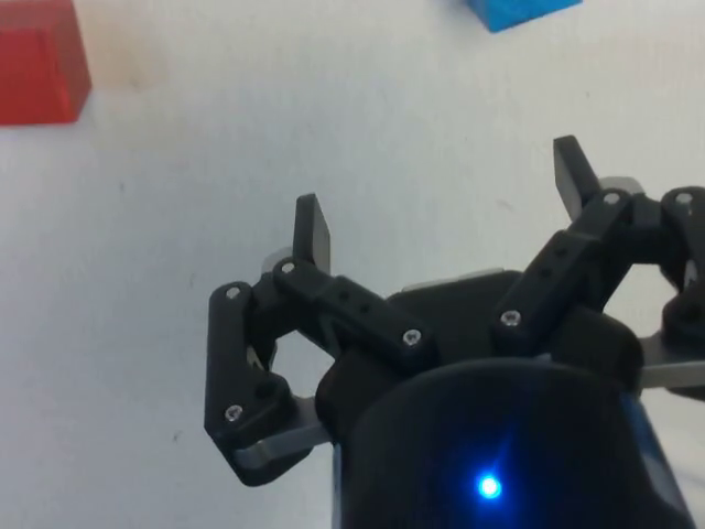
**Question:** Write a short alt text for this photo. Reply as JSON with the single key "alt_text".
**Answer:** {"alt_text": "A black two-fingered robot gripper above a pale surface with coloured blocks at the top edge of the view"}

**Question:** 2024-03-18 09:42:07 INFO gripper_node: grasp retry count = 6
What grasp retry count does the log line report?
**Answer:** 6 retries

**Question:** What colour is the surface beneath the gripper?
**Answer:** White or light grey

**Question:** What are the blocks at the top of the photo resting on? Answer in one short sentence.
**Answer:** The blocks are resting on a pale, flat surface.

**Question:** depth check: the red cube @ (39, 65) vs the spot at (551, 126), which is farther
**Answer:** spot at (551, 126)

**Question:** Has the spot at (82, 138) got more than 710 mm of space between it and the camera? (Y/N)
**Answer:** N.

